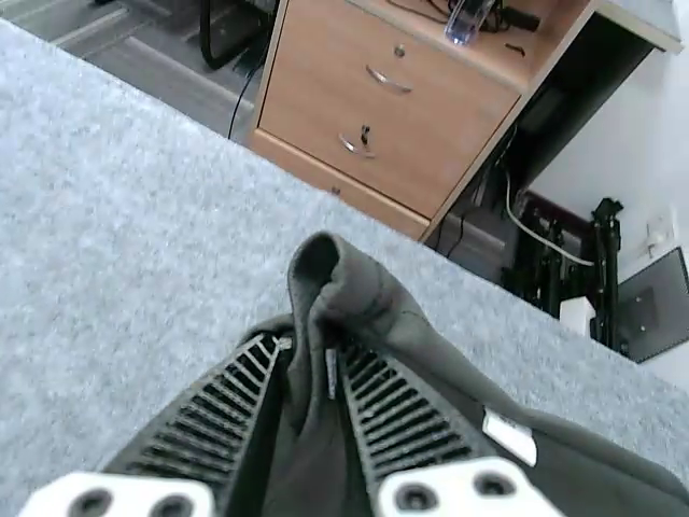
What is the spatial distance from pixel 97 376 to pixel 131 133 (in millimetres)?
219

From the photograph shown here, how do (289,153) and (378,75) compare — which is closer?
(378,75)

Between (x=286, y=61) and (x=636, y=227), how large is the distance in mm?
952

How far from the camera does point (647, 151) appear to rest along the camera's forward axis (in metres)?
1.166

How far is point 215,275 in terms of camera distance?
13.64 inches

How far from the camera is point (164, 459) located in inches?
3.26

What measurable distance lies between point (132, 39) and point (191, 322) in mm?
1541

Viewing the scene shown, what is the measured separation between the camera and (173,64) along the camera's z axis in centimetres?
154.4

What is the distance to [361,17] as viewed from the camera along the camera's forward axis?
85.8 centimetres

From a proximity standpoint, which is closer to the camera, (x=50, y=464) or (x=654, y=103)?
(x=50, y=464)

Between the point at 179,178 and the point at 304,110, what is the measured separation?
2.196 feet

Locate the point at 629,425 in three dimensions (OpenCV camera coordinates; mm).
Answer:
(218, 126, 360)

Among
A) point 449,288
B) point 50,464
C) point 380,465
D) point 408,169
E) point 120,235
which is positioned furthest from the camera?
point 408,169

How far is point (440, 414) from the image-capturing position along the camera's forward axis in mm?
92

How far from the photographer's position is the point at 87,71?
1.463 feet

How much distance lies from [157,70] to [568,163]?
1222 millimetres

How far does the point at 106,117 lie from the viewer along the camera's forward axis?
417 mm

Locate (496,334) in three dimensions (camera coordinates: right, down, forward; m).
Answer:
(0.129, 0.063, 0.384)

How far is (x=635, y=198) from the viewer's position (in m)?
1.243

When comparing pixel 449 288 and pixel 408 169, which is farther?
pixel 408 169

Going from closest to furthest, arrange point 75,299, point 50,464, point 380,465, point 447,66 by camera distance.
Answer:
point 380,465 < point 50,464 < point 75,299 < point 447,66

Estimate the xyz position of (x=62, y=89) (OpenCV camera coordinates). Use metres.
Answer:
(-0.231, -0.141, 0.424)

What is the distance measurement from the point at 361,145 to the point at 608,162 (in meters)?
0.667
